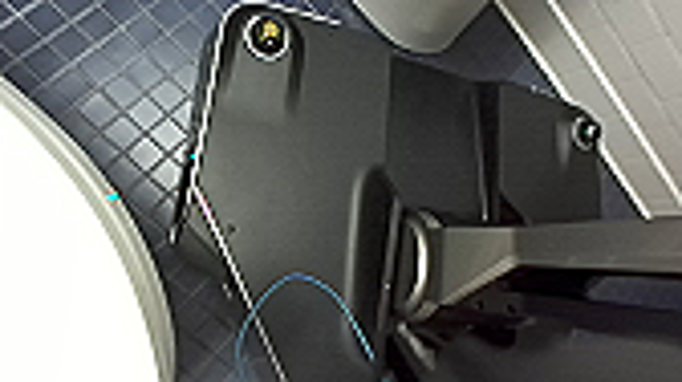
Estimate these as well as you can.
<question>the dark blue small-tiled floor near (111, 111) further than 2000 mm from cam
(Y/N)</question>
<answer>N</answer>
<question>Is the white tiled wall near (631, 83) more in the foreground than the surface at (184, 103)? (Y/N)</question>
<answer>N</answer>
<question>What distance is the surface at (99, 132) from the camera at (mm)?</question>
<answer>The surface at (99, 132) lies at roughly 632 mm from the camera.</answer>
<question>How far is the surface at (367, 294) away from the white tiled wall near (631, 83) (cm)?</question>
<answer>distance from the surface at (367, 294) to the white tiled wall near (631, 83) is roughly 89.1 cm</answer>
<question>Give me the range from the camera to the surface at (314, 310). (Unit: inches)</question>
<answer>In camera coordinates, the surface at (314, 310) has a depth of 16.4 in.</answer>
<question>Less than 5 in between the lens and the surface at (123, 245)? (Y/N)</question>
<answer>N</answer>
